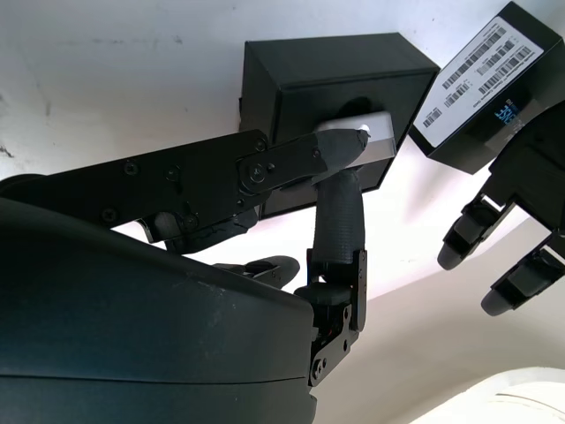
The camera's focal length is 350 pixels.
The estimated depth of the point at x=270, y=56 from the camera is six inches.
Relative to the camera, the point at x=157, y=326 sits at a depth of two inches.
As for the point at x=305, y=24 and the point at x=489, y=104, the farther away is the point at x=489, y=104.
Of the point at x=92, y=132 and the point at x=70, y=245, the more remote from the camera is the point at x=92, y=132.
